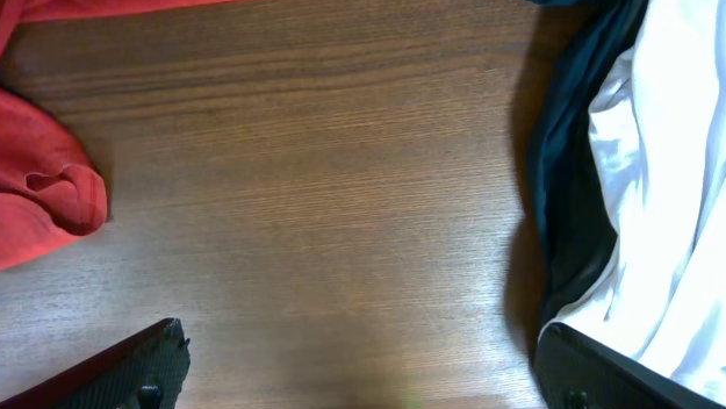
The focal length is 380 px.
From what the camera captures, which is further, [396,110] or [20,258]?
[20,258]

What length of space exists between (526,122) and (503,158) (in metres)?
0.030

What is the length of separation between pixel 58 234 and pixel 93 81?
125 millimetres

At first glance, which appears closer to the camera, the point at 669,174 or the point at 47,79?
the point at 669,174

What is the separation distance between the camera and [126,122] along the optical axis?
28.3 cm

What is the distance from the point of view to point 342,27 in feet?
0.846

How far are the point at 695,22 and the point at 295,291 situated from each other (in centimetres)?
32.0

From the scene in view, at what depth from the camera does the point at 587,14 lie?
0.248 meters

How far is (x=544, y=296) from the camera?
0.288 meters

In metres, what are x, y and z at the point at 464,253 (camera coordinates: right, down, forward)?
(0.081, 0.039, 0.302)

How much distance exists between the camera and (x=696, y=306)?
0.811 feet

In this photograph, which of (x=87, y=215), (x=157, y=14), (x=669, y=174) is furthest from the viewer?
(x=87, y=215)

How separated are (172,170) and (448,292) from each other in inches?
9.52

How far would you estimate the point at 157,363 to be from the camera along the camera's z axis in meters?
0.082

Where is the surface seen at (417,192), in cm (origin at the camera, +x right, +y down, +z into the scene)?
(4.2, -0.9, 28.9)

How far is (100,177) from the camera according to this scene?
29.4 centimetres

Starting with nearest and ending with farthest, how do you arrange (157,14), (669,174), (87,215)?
1. (669,174)
2. (157,14)
3. (87,215)

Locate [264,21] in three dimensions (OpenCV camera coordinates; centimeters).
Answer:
(-6.8, -12.7, 25.9)

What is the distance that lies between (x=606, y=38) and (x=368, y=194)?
0.181 metres

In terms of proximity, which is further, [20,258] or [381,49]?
[20,258]

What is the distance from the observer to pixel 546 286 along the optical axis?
0.306 m

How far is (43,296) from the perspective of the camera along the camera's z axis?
332 mm

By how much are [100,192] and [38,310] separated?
0.140 meters
